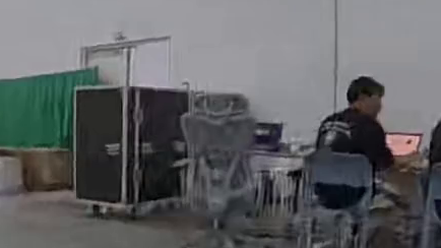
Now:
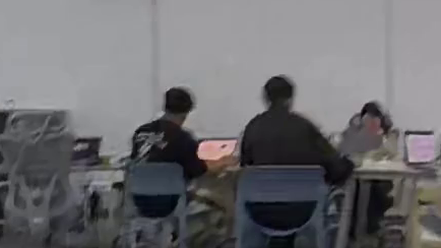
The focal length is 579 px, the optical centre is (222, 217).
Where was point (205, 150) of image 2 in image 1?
[392, 144]
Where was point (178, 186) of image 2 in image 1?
[364, 178]
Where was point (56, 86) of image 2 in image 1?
[233, 71]
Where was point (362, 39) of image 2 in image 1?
out of view
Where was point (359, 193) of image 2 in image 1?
out of view
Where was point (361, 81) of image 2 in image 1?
out of view
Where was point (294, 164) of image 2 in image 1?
out of view
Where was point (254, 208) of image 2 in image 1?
out of view
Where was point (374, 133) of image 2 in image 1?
out of view
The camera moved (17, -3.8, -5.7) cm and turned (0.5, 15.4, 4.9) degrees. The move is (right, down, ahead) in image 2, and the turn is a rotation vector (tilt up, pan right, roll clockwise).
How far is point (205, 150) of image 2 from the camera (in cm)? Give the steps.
In image 1: (392, 144)
Lens distortion: too large to triangulate
Depth ≈ 417.7 cm
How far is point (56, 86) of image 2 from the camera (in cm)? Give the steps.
In image 1: (233, 71)
Lens distortion: too large to triangulate
Depth ≈ 681.4 cm
